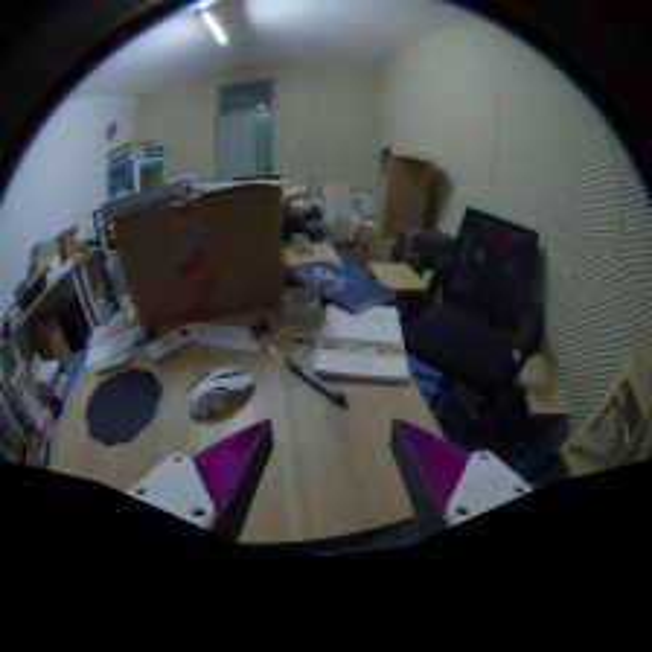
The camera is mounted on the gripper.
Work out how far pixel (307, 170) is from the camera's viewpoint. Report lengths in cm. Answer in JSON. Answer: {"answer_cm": 324}
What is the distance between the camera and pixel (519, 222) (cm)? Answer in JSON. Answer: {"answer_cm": 109}
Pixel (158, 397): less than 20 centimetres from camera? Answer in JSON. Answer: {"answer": false}
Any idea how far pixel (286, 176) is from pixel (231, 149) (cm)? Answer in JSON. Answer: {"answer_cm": 99}
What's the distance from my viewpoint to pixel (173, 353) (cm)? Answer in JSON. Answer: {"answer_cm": 50}
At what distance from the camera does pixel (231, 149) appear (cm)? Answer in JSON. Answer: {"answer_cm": 291}
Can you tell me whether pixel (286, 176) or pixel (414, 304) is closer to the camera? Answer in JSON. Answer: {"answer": "pixel (414, 304)"}
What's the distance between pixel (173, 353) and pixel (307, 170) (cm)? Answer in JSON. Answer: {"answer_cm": 361}
